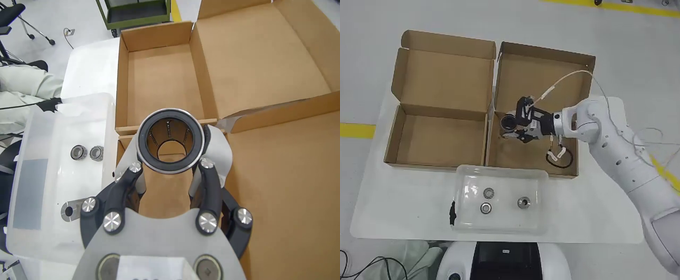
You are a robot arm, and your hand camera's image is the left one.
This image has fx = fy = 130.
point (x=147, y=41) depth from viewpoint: 38.2 centimetres
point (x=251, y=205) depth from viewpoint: 18.1 centimetres
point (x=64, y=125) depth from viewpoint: 35.2 centimetres
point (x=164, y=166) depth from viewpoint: 9.3 centimetres
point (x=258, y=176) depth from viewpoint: 18.5 centimetres
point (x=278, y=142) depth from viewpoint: 17.9 centimetres
